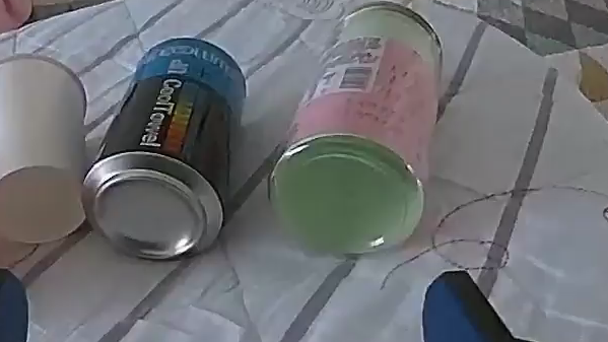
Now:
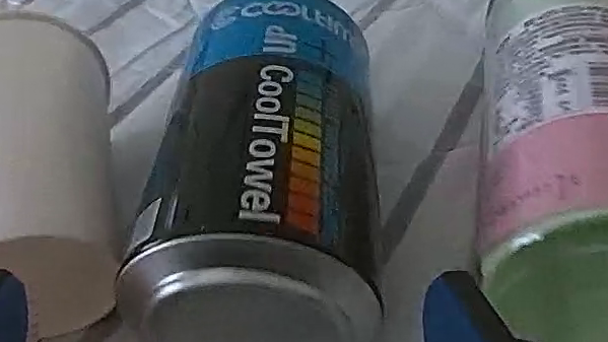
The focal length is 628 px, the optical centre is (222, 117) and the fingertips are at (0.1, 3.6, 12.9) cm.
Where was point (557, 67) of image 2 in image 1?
[330, 72]
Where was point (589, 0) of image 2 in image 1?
[370, 34]
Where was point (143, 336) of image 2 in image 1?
[98, 226]
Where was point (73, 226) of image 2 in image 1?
[60, 164]
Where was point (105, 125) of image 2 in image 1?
[82, 128]
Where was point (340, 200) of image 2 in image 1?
[197, 142]
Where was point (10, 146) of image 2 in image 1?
[26, 126]
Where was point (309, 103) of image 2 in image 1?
[187, 97]
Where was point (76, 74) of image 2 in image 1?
[66, 92]
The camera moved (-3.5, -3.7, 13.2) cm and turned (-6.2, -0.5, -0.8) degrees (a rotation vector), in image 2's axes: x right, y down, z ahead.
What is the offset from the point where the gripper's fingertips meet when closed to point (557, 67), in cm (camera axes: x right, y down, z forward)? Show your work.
Match in image 1: (330, 72)
Lens distortion: too large to triangulate
Depth ≈ 14.7 cm
Right of the camera ≈ 8.8 cm
Down from the camera ≈ -1.3 cm
Offset = (right, down, depth) - fingertips = (8.8, -1.3, 14.7) - (0.1, 3.6, 12.9) = (8.7, -4.9, 1.8) cm
If I closed now, would that point be between the fingertips? no
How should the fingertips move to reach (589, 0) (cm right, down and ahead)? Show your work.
Match in image 1: (370, 34)
Lens distortion: too large to triangulate
Depth ≈ 16.4 cm
Right of the camera ≈ 11.1 cm
Down from the camera ≈ -3.5 cm
Offset = (right, down, depth) - fingertips = (11.1, -3.5, 16.4) - (0.1, 3.6, 12.9) = (11.0, -7.1, 3.5) cm
If I closed now, would that point be between the fingertips? no
